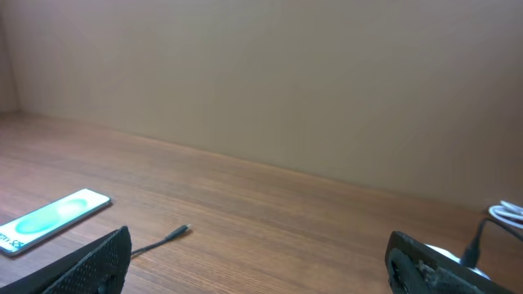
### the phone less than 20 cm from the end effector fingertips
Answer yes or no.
No.

